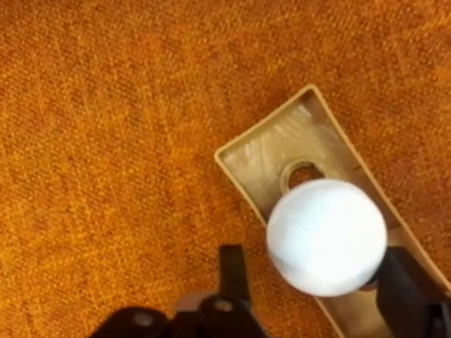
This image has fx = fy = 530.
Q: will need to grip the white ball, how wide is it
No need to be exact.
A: 0.04 m
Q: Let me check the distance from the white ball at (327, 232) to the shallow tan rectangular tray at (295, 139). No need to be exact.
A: 0.05 m
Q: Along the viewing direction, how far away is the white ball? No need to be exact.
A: 0.16 m
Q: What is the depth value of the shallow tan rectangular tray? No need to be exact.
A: 0.19 m
